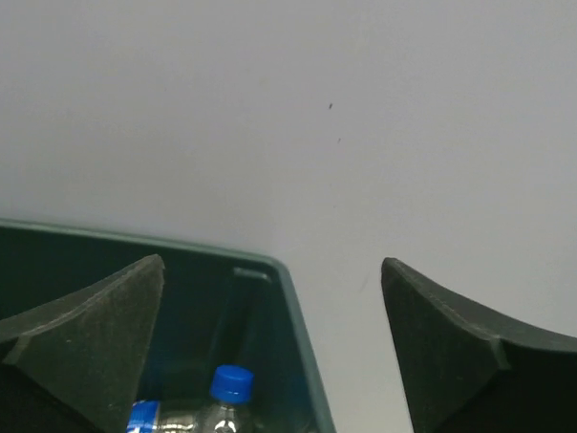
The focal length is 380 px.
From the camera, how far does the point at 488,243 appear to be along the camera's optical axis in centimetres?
38.8

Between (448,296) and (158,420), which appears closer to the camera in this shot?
(448,296)

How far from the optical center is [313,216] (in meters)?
0.35

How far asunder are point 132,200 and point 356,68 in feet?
0.73

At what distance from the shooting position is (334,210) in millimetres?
355

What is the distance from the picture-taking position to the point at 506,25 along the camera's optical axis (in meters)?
0.29

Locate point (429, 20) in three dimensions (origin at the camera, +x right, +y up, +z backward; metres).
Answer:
(0.110, 0.153, -0.290)

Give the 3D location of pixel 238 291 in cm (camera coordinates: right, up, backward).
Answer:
(-4.8, -7.2, -36.0)

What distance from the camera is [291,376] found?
25.4cm

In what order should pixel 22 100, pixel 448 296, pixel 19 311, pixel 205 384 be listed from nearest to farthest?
pixel 448 296
pixel 22 100
pixel 19 311
pixel 205 384

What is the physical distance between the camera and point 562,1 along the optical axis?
11.35 inches

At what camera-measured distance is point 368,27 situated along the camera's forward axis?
0.29m

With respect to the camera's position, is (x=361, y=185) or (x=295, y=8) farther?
(x=361, y=185)

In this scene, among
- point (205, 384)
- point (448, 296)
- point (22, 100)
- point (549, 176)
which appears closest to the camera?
point (448, 296)

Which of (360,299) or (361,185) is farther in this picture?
(360,299)

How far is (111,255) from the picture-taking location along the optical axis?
327 mm

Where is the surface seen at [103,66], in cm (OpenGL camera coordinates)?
(-14.1, 11.5, -28.5)

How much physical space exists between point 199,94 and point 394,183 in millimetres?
189

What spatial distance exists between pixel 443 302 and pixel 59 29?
0.32 meters

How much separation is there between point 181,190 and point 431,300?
27.1cm

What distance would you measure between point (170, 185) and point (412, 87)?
0.731 ft

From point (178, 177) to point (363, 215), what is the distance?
6.88 inches

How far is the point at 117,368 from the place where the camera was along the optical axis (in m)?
0.11
